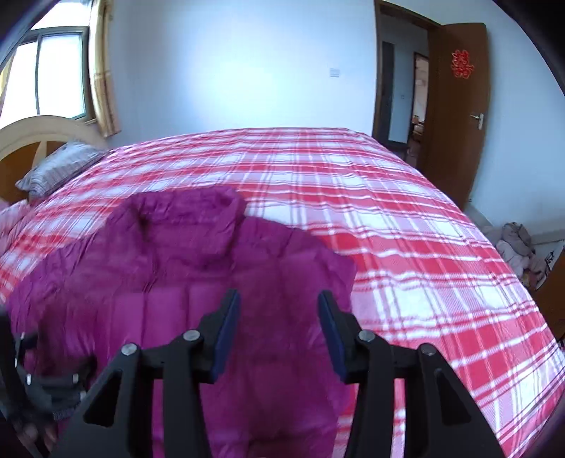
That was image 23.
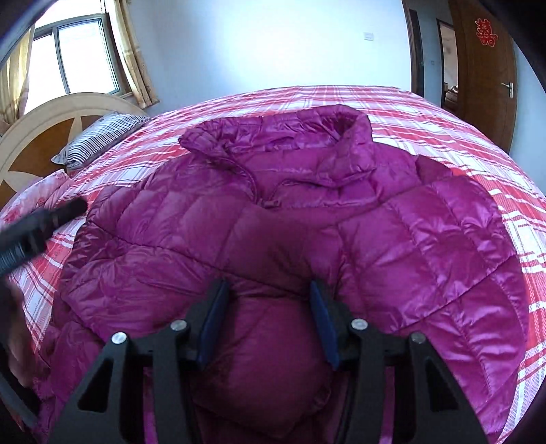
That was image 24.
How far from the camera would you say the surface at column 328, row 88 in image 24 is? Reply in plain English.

78 cm, roughly.

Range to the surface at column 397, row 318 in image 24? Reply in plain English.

9 cm, roughly.

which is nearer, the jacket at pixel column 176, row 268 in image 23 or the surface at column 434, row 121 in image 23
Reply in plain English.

Closer: the jacket at pixel column 176, row 268 in image 23

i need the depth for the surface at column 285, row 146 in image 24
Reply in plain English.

Estimated at 26 cm.

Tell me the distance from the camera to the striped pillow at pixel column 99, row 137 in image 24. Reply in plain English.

It's roughly 78 cm from the lens.

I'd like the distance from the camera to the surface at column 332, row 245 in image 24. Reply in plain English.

Somewhere near 13 cm.

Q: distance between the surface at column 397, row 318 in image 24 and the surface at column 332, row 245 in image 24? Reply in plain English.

About 6 cm apart.

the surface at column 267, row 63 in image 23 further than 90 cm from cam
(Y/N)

Y

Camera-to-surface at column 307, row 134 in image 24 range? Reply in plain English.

Around 25 cm.

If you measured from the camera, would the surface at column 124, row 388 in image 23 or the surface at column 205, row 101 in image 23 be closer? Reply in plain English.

The surface at column 124, row 388 in image 23 is in front.

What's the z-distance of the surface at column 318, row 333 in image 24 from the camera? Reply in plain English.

Its depth is about 10 cm.

